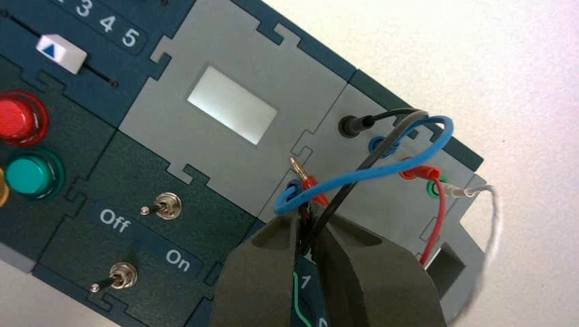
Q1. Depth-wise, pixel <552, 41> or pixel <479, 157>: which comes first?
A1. pixel <479, 157>

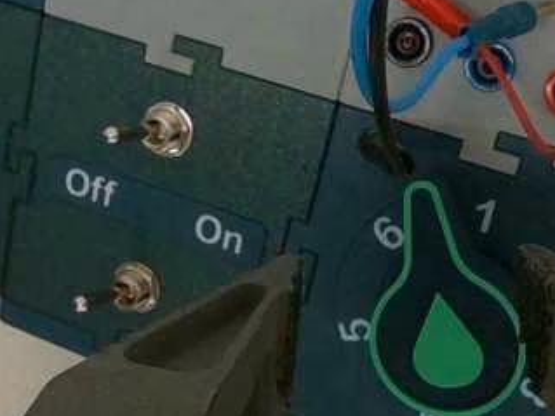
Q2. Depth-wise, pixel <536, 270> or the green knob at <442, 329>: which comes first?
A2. pixel <536, 270>

